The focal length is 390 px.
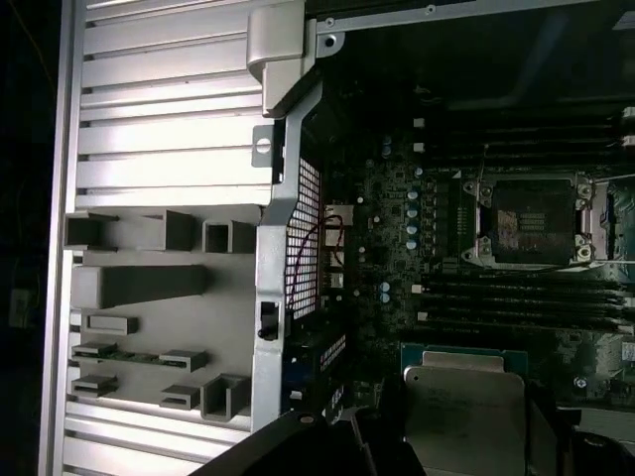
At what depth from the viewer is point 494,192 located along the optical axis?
0.945ft

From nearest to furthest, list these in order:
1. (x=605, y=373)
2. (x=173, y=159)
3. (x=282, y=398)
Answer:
1. (x=282, y=398)
2. (x=605, y=373)
3. (x=173, y=159)

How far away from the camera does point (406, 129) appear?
0.998 feet

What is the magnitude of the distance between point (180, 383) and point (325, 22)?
314 millimetres

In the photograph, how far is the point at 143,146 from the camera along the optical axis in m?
0.388

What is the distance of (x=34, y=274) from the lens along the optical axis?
4.780 feet

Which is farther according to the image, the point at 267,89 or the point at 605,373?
the point at 605,373

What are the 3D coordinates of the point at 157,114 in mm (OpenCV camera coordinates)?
(-156, -129, 384)

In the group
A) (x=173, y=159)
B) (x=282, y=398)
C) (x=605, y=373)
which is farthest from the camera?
(x=173, y=159)

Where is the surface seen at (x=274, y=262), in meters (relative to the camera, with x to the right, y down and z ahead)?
(-0.020, 0.008, 0.189)

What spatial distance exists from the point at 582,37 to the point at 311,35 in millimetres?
134

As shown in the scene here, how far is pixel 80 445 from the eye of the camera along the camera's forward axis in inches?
15.20

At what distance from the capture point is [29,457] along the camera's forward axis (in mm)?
1453

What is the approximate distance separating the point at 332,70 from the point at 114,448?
0.393 meters

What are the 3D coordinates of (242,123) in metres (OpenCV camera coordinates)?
(-0.066, -0.110, 0.354)

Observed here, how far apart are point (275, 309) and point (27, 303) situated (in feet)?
5.505

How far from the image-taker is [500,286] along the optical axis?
284mm

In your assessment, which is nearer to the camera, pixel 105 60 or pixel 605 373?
pixel 605 373

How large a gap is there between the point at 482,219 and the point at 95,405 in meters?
0.396

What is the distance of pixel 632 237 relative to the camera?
0.861 feet

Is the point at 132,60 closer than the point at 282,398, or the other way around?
the point at 282,398

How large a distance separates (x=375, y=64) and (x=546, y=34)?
0.280ft

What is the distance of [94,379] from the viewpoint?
14.41 inches
